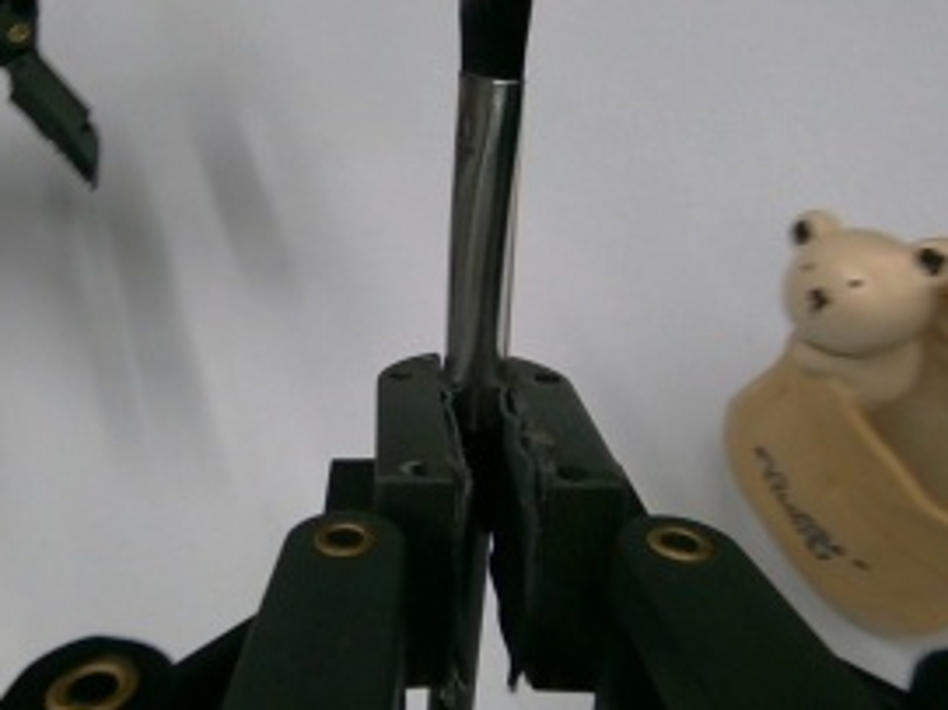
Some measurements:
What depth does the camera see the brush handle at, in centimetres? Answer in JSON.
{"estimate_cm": 8.2}
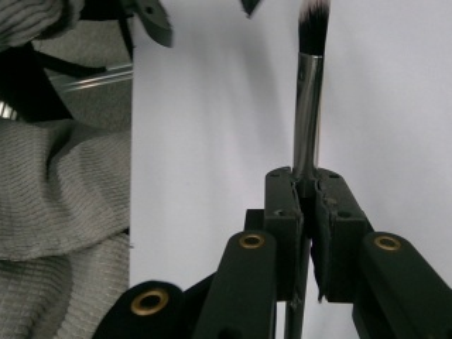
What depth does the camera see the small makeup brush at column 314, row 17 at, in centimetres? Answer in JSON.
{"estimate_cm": 7.6}
